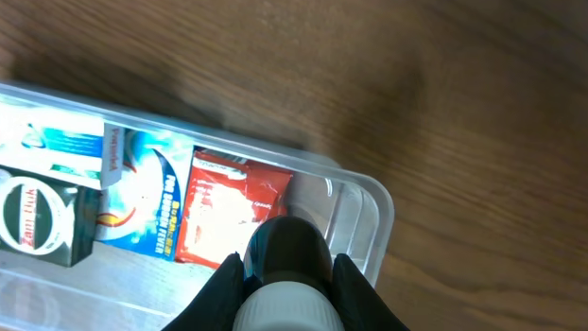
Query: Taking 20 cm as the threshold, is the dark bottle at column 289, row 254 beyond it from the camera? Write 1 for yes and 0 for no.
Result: 0
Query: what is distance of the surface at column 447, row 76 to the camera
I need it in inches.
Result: 9.0 in.
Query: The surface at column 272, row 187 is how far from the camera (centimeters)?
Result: 20.7 cm.
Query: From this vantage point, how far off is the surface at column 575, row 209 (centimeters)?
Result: 24.2 cm.
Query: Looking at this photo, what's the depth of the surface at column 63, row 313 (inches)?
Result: 11.0 in.
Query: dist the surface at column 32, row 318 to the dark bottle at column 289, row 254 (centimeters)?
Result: 33.0 cm.
